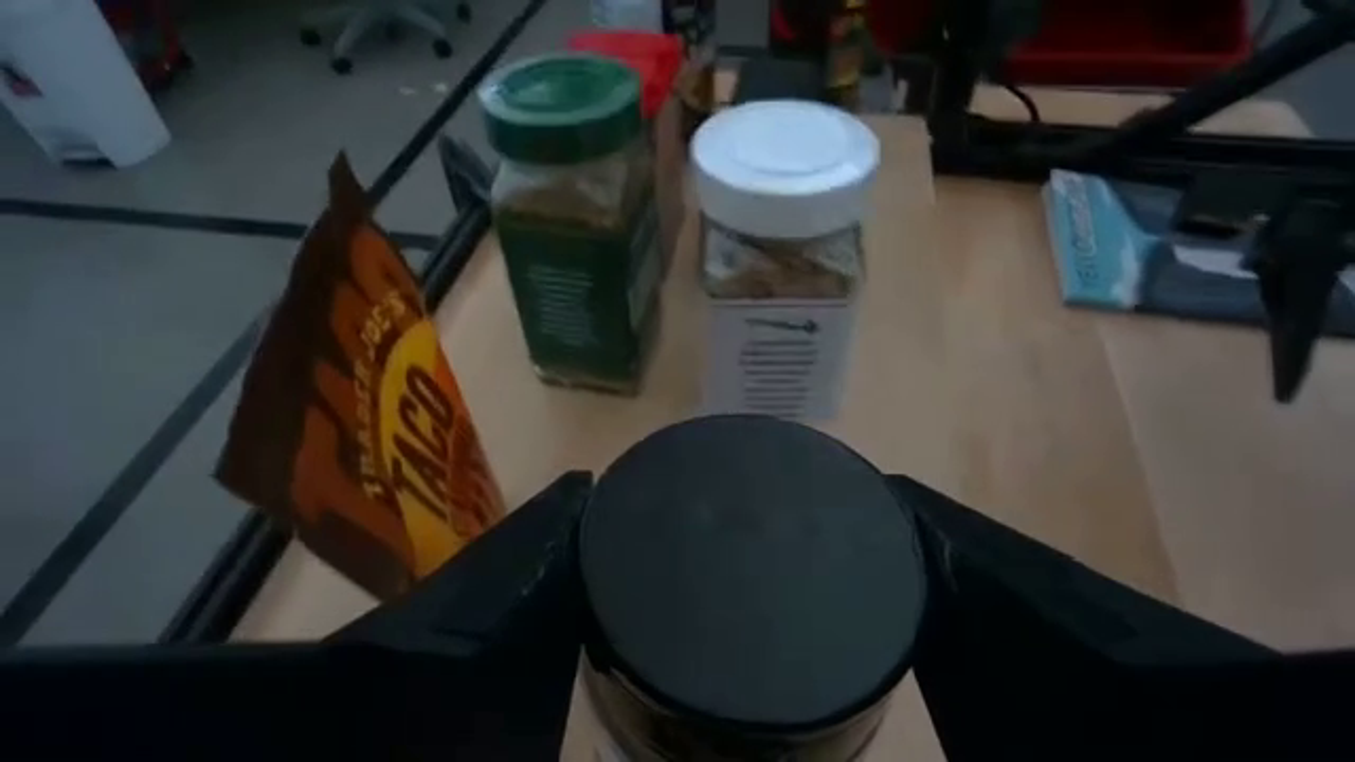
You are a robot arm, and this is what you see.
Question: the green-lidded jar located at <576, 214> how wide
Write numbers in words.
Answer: two inches

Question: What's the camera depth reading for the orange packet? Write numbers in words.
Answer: five inches

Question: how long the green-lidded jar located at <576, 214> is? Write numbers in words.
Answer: four inches

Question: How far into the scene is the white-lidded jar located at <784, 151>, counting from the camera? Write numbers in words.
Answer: six inches

